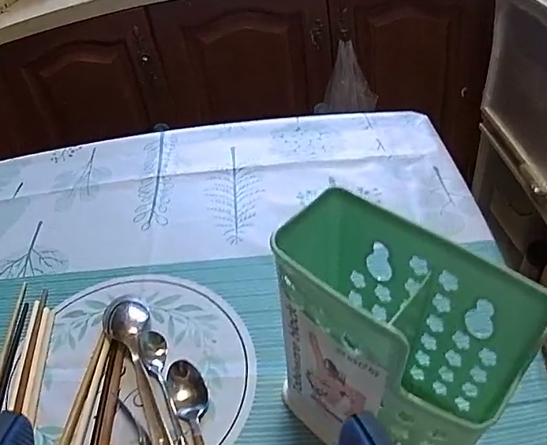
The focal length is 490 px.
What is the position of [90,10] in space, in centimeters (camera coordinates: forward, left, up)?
(86.0, 34.5, 43.8)

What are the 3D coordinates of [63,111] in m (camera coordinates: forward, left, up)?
(0.996, 0.458, 0.262)

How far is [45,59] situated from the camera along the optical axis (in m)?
0.913

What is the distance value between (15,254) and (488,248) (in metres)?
0.457

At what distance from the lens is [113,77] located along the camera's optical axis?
0.963 metres

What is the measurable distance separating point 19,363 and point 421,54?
97.5 centimetres

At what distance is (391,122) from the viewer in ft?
1.862

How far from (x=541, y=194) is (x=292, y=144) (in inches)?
20.78

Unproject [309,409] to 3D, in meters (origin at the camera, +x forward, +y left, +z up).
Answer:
(0.281, -0.025, -0.112)

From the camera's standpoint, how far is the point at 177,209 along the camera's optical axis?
47.3 cm

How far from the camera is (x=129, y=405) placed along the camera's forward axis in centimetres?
31.2

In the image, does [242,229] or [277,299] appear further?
[242,229]

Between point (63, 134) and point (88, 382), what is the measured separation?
0.852 metres

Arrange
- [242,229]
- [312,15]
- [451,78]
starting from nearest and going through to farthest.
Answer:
[242,229], [312,15], [451,78]

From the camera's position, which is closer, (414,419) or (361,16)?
(414,419)

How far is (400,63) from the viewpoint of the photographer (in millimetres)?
1005

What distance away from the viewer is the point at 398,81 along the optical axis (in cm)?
103.2

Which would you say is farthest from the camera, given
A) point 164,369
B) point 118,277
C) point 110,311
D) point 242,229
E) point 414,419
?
point 242,229

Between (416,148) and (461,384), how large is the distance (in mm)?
325

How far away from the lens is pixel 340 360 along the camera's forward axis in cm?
21.8

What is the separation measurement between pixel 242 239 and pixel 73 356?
7.01 inches

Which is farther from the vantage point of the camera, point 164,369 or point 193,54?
point 193,54

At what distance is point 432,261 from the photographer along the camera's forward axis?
23.2cm
